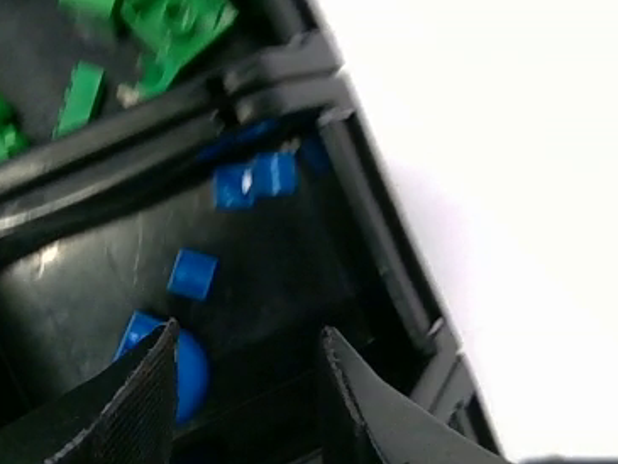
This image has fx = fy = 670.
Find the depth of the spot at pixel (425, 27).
Roughly 295 mm.
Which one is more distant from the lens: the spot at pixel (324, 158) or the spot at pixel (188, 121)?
It would be the spot at pixel (324, 158).
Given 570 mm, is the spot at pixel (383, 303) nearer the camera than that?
Yes
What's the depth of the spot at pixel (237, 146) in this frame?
Somewhere near 249 mm.
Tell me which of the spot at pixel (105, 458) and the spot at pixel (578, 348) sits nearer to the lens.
The spot at pixel (105, 458), it seems.
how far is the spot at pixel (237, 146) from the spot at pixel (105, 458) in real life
Around 175 mm.
